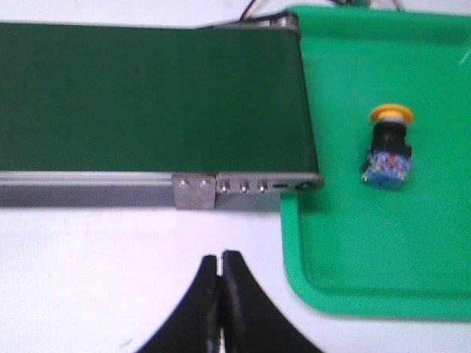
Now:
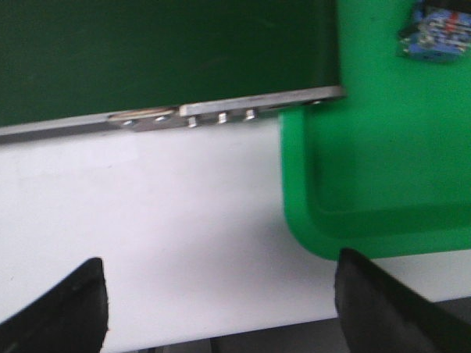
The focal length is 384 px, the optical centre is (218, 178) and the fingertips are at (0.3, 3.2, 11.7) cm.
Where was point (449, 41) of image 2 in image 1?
[391, 170]
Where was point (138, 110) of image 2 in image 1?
[190, 173]
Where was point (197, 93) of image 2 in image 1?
[228, 167]
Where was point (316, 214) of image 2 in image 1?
[309, 276]
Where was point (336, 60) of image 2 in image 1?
[316, 161]
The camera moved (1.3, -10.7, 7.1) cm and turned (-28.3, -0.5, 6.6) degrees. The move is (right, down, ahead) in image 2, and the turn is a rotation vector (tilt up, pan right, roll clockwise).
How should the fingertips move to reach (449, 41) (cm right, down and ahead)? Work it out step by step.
In image 1: (391, 170)
Lens distortion: small
Without the rotation = (391, 170) rotated by (28.3, 0.5, -6.6) degrees = (409, -65)
Disparity in y = -65 - 41 = -106 px
Pixels from centre = -65 - 178 = -243 px
Depth = (focal length × move down - pixels from centre × move ahead) / disparity = (384 × (-10.7) - (-243) × 7.1) / (-106) = (-4108.8 - (-1725.3)) / (-106) = -2383.5 / (-106) = 22.5 cm
Right of the camera = (x - centre x) × depth / focal length = (449 - 218) × 22.5 / 384 = 13.5 cm
Down from the camera = (y - centre y) × depth / focal length = (41 - 178) × 22.5 / 384 = -8.0 cm
From the fingertips = (right, down, depth) - fingertips = (13.5, -8.0, 22.5) - (0.3, 3.2, 11.7) = (13.2, -11.2, 10.8) cm
Between the fingers? no
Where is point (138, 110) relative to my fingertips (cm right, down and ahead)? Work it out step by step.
In image 1: (190, 173)
Lens distortion: small
Without the rotation = (190, 173) rotated by (28.3, 0.5, -6.6) degrees = (177, -31)
Disparity in y = -31 - 110 = -141 px
Pixels from centre = -31 - 178 = -209 px
Depth = (focal length × move down - pixels from centre × move ahead) / disparity = (384 × (-10.7) - (-209) × 7.1) / (-141) = (-4108.8 - (-1483.9)) / (-141) = -2624.9 / (-141) = 18.6 cm
Right of the camera = (x - centre x) × depth / focal length = (138 - 218) × 18.6 / 384 = -3.9 cm
Down from the camera = (y - centre y) × depth / focal length = (110 - 178) × 18.6 / 384 = -3.3 cm
From the fingertips = (right, down, depth) - fingertips = (-3.9, -3.3, 18.6) - (0.3, 3.2, 11.7) = (-4.2, -6.5, 6.9) cm
Between the fingers? no
